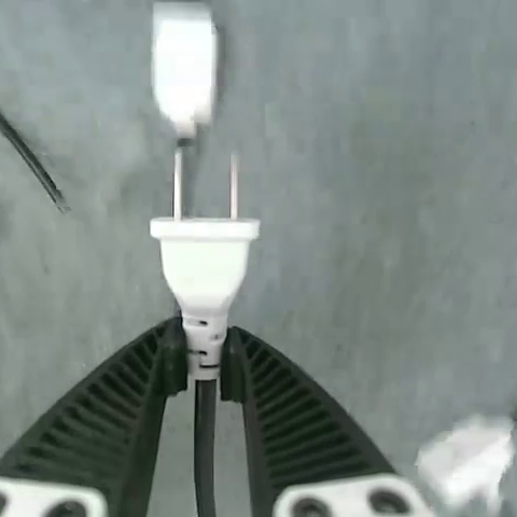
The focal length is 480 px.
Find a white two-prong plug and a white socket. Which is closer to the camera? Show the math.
White two-prong plug: pixel (204, 256), depth ≈ 11.3 cm
White socket: pixel (183, 59), depth ≈ 24.5 cm
Depths: 11.3 < 24.5
Closer to the camera: white two-prong plug
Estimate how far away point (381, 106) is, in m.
0.281
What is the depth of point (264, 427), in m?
0.094
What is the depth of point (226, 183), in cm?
27.0
